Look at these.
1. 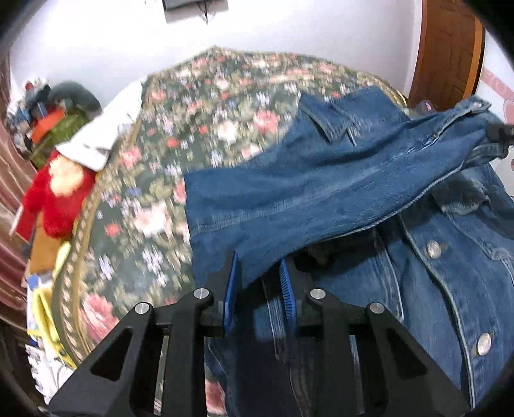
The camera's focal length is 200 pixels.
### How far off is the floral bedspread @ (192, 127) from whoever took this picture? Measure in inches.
about 13.4 inches

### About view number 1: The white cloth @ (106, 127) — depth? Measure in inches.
about 15.6 inches

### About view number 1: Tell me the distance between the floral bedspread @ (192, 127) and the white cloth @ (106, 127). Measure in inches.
about 12.2 inches

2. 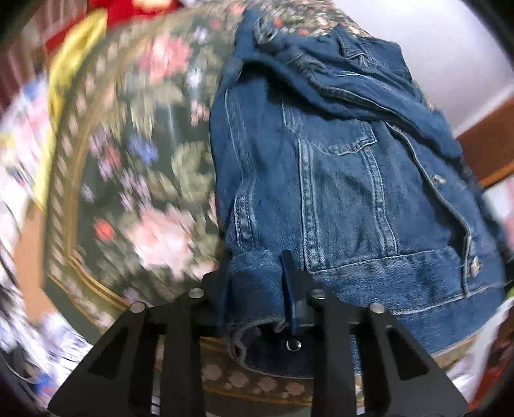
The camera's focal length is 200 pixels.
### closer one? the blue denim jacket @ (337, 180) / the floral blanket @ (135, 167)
the floral blanket

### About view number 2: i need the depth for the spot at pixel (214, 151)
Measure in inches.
about 5.9 inches

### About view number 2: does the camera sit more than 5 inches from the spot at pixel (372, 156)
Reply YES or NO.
YES

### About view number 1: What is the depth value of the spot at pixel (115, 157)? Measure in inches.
about 13.0 inches

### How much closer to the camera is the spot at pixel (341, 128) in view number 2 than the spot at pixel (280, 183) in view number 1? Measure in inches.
1.5 inches

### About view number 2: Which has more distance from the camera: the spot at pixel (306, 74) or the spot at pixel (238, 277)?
the spot at pixel (306, 74)

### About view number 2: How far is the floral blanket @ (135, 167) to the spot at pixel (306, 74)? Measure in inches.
about 7.6 inches

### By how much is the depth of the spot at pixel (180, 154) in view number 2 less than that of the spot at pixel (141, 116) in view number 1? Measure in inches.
10.5 inches

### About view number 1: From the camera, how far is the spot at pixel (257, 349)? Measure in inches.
about 5.3 inches

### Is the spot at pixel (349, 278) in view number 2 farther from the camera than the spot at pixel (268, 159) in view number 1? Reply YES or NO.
NO

